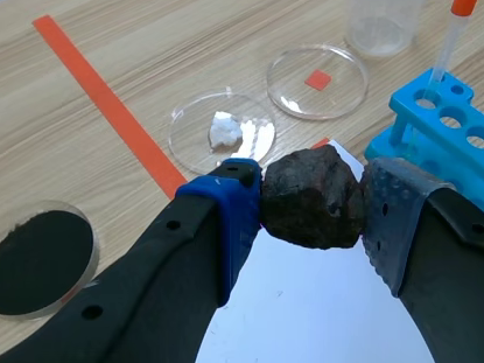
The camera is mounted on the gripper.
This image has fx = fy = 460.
I need the width of the mineral. [mm] Answer in JSON.
=> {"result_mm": 30}
nearer the camera? the white paper sheet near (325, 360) or the mineral
Answer in JSON.
=> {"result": "mineral"}
